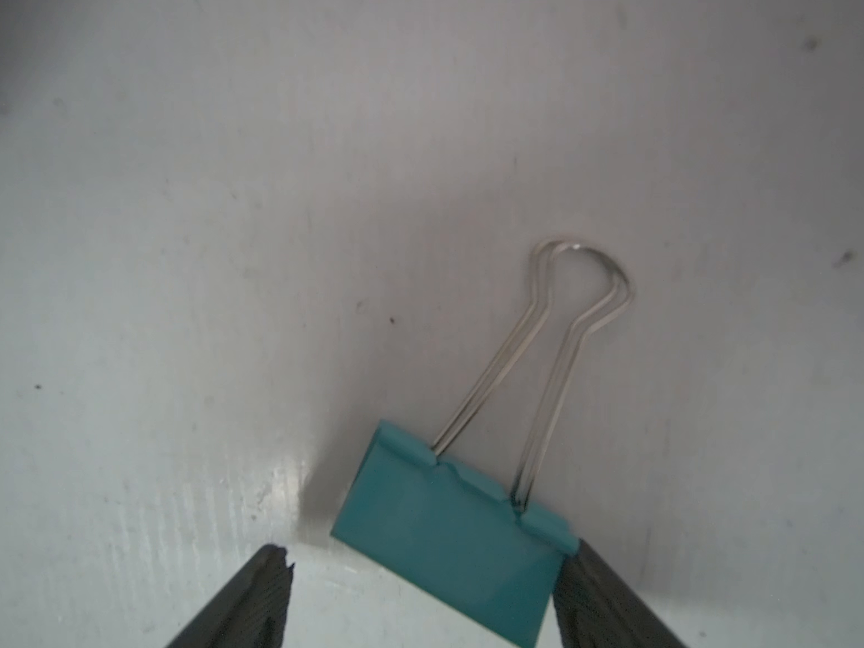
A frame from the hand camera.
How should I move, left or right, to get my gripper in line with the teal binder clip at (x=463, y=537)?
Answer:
right
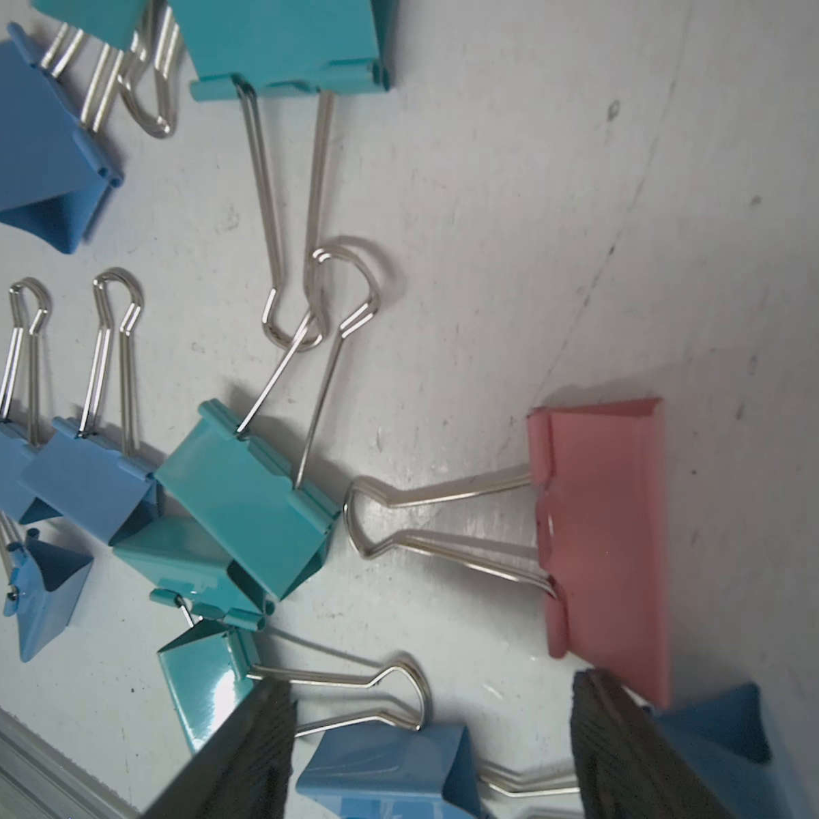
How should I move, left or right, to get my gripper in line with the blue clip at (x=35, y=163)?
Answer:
left
